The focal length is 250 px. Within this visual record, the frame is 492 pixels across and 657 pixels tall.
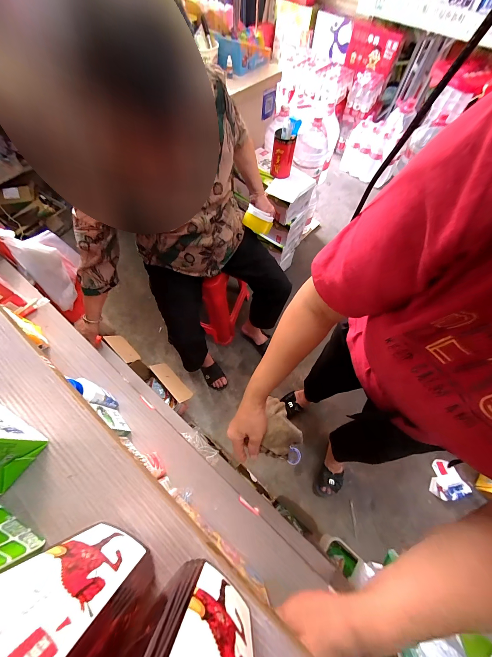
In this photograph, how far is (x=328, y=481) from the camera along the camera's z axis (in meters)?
1.042

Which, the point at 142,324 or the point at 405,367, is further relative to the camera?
the point at 142,324

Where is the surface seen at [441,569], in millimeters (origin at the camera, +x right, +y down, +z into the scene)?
(205, 252, 256)

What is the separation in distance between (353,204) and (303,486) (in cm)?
184.8

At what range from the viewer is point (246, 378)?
4.143ft

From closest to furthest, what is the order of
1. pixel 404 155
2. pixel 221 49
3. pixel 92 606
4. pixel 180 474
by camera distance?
pixel 92 606 < pixel 180 474 < pixel 221 49 < pixel 404 155

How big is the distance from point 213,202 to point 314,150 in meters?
0.696

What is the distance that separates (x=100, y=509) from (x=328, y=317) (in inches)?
12.68

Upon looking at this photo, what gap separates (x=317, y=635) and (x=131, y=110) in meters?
0.910

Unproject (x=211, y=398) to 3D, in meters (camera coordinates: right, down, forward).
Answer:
(-0.168, 0.339, 1.197)

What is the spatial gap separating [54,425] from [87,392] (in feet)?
0.824

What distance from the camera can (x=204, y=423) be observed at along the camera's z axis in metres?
1.167

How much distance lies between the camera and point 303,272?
1.510m

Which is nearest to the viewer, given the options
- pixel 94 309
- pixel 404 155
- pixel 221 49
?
pixel 94 309

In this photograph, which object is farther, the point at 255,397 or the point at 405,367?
the point at 255,397

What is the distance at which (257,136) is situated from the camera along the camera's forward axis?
3.675 feet

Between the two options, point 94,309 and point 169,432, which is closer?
point 169,432

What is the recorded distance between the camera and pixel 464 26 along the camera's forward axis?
4.347ft

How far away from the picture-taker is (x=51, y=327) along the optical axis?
0.581 meters

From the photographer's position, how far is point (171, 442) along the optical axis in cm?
49.0

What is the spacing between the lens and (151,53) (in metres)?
0.426

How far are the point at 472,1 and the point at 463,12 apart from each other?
0.040 metres

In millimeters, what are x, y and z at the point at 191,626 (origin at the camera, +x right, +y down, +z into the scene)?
(-23, 129, 108)
